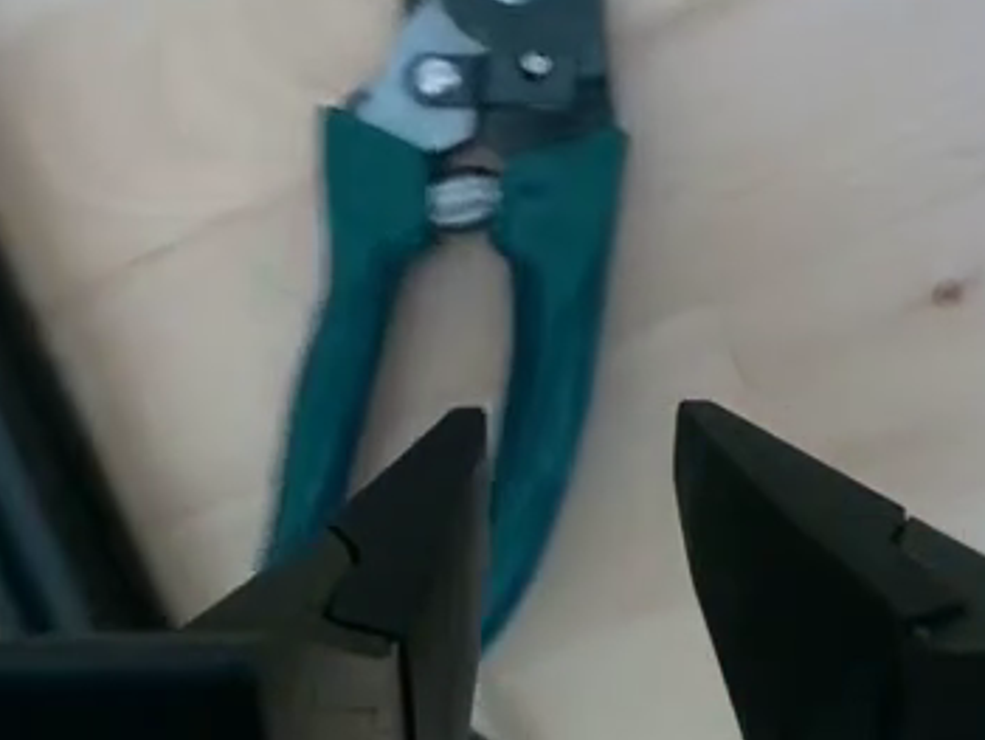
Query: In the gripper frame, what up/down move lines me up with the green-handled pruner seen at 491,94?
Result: up: 3.3 cm
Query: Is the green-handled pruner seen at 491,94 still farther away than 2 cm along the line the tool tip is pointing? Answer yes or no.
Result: yes
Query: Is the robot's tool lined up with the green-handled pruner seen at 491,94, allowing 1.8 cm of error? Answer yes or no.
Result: no
